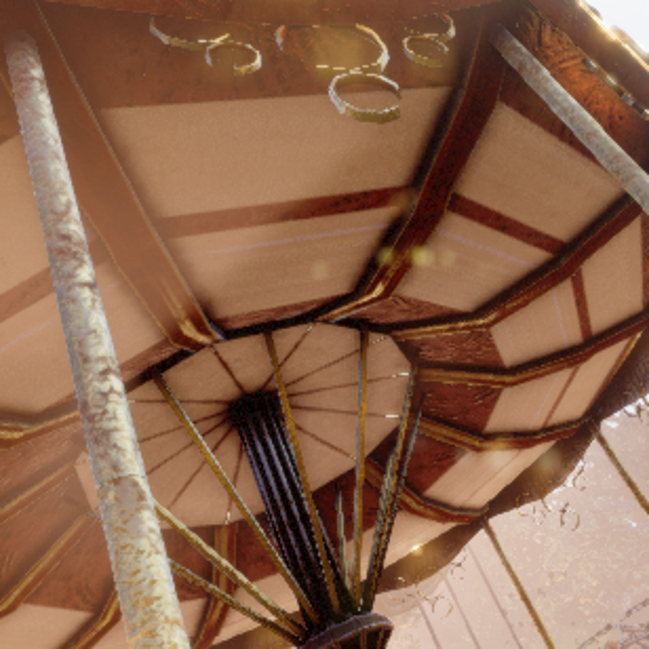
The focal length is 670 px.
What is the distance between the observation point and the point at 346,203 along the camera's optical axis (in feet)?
11.3

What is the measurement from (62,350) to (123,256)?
0.74 m

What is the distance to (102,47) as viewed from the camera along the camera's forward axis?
8.79 ft

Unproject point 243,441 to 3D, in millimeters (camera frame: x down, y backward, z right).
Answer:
(951, -5676, -608)

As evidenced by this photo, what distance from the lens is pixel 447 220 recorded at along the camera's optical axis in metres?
3.78

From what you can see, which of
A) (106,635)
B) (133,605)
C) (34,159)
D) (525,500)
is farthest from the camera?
(525,500)

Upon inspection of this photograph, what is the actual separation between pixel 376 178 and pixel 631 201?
1.93m

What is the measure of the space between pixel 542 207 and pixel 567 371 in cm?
233

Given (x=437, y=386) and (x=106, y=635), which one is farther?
(x=106, y=635)

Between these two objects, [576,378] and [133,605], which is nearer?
[133,605]

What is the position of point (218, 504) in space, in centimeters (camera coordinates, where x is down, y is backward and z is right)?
(165, -643, -91)

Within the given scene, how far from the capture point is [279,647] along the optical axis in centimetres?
818

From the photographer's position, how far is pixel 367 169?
3.36 meters

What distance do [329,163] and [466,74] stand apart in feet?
2.50

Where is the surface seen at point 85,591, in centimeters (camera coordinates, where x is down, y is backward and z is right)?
(218, -593, -188)

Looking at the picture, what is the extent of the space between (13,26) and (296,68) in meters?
0.99

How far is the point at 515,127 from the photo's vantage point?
348 centimetres

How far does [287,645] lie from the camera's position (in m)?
8.20

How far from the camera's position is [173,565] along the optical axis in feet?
16.4

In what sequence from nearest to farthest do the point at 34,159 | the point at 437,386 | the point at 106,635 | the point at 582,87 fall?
the point at 34,159
the point at 582,87
the point at 437,386
the point at 106,635

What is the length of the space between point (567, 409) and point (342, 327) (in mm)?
2974

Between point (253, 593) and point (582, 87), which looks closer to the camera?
point (582, 87)

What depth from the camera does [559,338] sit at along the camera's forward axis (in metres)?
5.33
